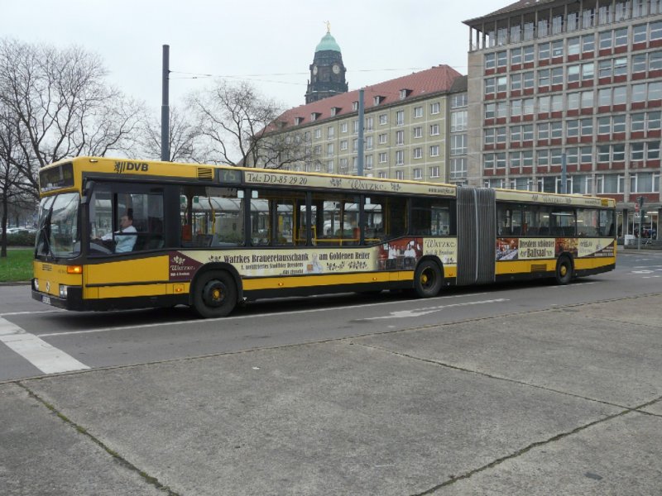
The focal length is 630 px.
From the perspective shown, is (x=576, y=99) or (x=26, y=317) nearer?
(x=26, y=317)

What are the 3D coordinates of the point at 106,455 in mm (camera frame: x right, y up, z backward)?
(-1483, -1374, -4133)

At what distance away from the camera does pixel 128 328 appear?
9727mm

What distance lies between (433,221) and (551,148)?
59.3 metres

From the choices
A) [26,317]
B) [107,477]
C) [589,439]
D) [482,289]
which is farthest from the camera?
[482,289]

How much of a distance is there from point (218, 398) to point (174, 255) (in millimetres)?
5356

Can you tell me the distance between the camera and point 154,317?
438 inches

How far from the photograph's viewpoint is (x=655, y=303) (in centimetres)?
1324

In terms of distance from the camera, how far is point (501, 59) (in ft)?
238

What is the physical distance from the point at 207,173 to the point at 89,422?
6694 millimetres

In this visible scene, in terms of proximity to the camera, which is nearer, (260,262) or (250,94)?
(260,262)

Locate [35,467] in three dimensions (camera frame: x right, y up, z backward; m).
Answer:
(-1.86, -1.38, -3.95)

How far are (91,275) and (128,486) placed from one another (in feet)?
21.3

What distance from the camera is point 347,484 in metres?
3.75

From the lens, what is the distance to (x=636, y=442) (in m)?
4.51

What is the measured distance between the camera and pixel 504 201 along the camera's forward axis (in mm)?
16984

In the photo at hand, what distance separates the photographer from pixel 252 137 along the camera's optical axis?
49.4m

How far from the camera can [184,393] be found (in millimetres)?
5691

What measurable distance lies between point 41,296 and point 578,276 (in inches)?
615

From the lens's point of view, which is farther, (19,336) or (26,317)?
(26,317)

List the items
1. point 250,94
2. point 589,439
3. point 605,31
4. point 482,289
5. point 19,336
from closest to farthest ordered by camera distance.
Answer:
point 589,439 < point 19,336 < point 482,289 < point 250,94 < point 605,31

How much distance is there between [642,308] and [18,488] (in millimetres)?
11743

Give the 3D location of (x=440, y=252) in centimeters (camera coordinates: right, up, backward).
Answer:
(266, -11, -1516)
